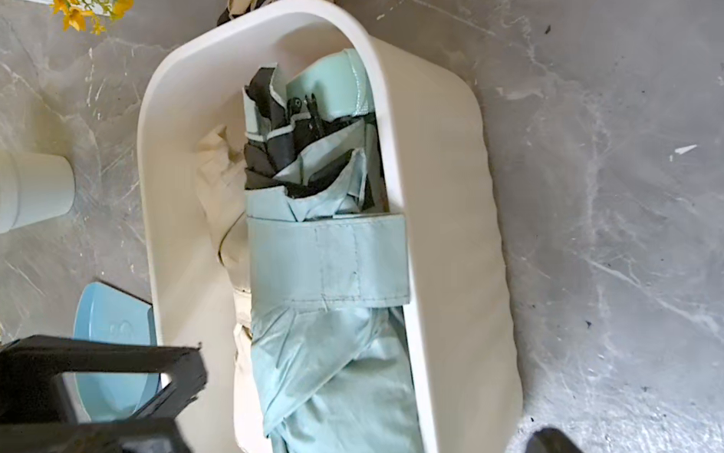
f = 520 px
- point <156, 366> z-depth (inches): 8.9
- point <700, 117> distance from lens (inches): 10.2
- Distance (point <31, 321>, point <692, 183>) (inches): 30.5
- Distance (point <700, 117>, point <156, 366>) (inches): 10.7
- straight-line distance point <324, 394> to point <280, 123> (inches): 3.9
